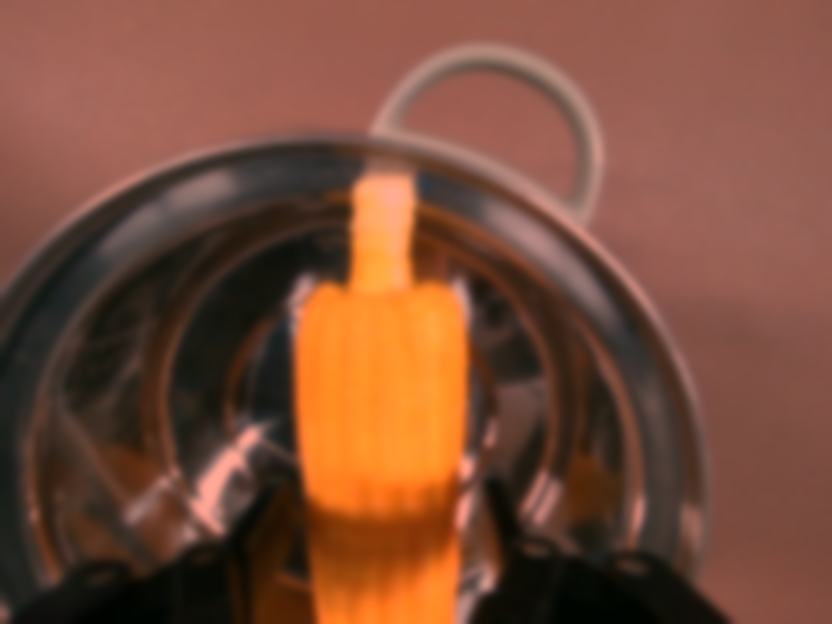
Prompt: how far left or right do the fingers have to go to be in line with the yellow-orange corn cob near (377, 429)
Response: Left 1 mm.

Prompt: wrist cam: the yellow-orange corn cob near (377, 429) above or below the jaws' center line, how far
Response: Up 30 mm.

